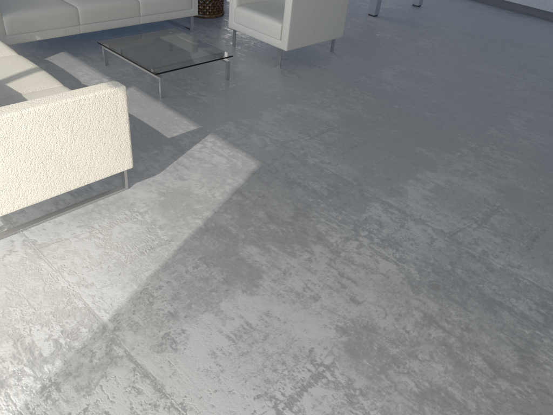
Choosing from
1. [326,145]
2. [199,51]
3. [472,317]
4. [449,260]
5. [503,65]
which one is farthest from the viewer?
[503,65]

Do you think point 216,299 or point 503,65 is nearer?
point 216,299

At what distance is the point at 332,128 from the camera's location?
3343 mm

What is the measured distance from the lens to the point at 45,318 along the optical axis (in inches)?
71.5

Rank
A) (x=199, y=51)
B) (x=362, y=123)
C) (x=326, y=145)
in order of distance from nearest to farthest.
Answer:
(x=326, y=145)
(x=362, y=123)
(x=199, y=51)

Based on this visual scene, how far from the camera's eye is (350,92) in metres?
3.91

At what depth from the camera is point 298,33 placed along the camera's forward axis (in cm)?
409

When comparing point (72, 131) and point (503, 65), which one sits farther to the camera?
point (503, 65)

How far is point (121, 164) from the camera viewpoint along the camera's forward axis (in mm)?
2357

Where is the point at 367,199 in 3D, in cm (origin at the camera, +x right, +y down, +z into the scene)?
(51, -4, 268)

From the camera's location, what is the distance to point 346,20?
5.67 metres

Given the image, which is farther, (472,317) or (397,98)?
(397,98)

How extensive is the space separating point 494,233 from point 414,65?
2570 mm

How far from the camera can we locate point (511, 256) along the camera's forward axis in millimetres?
2399

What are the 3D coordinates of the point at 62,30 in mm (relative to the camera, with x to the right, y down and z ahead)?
(-1707, -1410, 3818)

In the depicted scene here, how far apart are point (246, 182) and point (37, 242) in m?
1.10

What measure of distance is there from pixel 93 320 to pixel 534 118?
11.9ft

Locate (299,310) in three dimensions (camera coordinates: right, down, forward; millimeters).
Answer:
(97, 424, 1974)

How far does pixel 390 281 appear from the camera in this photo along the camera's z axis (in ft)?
7.11

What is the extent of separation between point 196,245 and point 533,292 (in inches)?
61.8

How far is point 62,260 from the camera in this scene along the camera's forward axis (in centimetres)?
207

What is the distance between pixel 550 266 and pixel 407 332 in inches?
37.4

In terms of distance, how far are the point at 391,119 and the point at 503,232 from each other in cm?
134
